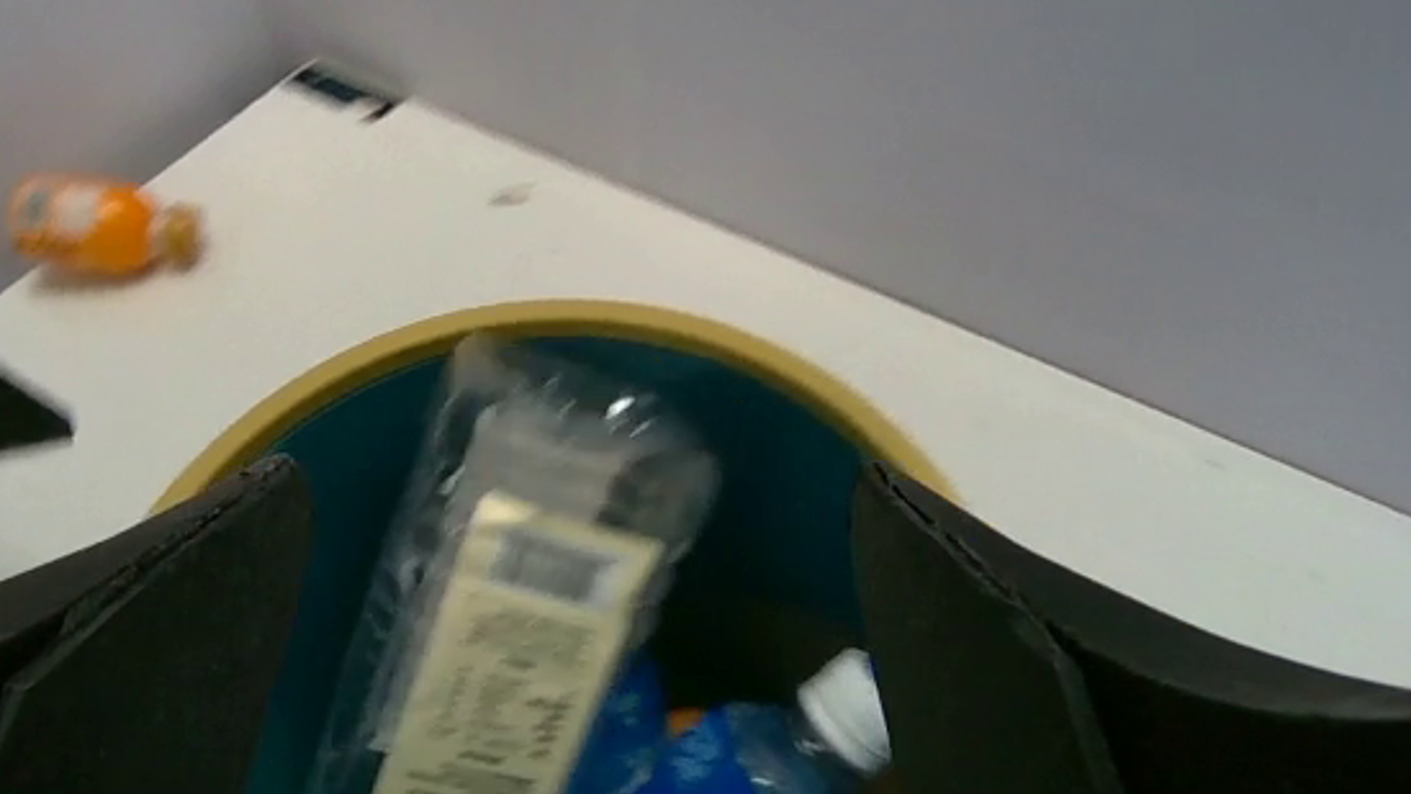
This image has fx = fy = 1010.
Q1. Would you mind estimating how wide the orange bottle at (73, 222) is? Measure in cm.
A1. 7

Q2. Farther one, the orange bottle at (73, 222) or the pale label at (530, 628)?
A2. orange bottle

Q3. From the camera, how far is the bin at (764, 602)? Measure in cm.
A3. 39

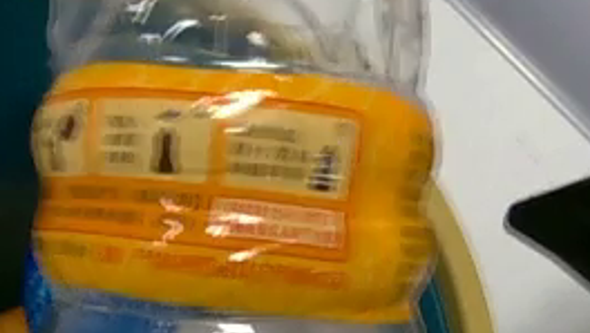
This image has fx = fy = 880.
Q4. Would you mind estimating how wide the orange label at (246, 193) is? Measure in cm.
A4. 3

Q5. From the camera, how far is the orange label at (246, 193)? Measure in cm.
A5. 10

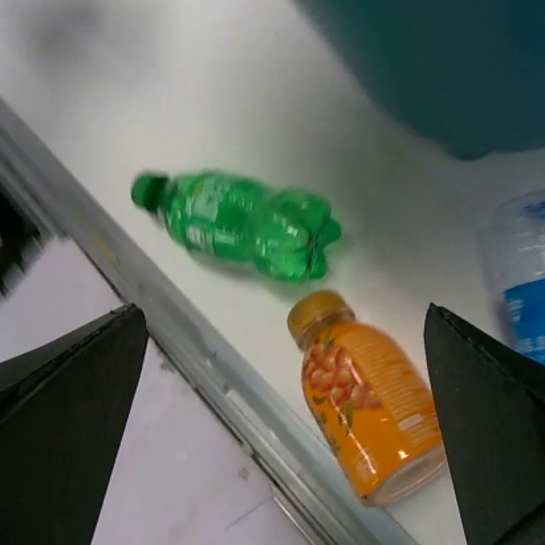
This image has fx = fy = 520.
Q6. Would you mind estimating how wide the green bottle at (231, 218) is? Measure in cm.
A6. 5

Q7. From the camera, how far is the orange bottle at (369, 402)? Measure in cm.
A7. 26

